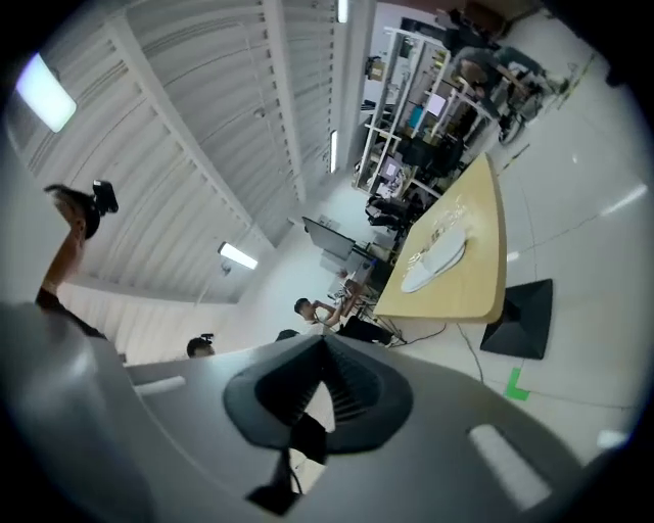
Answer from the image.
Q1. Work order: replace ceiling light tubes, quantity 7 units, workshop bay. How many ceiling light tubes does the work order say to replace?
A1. The work order says to replace 7 units.

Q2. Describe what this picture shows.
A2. A tilted fisheye view of a large indoor workspace shows a light wooden-topped table with white items on it, a few people, cluttered shelving and a white ribbed ceiling with bright lights.

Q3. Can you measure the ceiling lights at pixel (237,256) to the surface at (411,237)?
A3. Around 2.40 meters

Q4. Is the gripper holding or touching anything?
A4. No, the gripper doesn't appear to be holding or touching anything.

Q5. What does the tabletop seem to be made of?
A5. Light-coloured wood or wood laminate

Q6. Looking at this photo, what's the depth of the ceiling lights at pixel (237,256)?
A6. Around 2.28 meters

